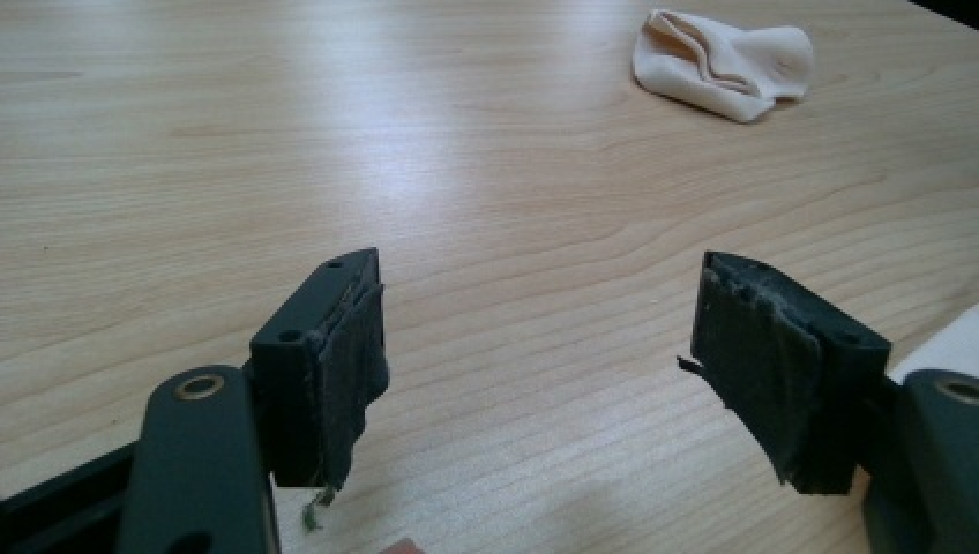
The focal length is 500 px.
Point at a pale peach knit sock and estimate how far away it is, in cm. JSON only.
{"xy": [726, 68], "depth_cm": 27.5}
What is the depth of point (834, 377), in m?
0.066
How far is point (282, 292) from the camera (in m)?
0.147
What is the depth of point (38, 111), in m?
0.188
